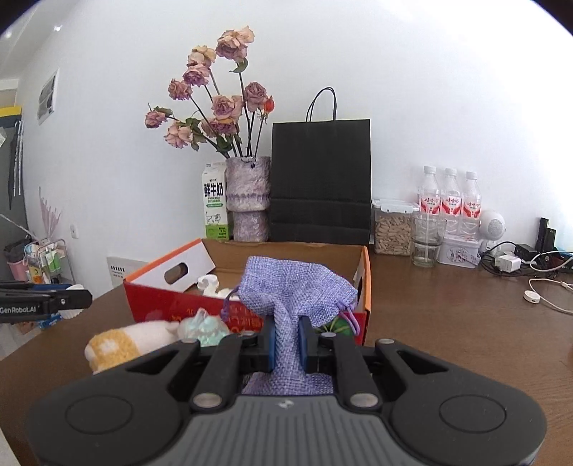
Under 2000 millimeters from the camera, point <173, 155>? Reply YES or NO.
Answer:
YES
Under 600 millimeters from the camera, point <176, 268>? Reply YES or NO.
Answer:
YES
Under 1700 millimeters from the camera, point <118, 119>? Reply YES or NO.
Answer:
YES
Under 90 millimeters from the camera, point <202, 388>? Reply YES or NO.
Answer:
YES
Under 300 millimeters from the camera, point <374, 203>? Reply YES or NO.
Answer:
NO
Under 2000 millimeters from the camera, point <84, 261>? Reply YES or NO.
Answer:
YES
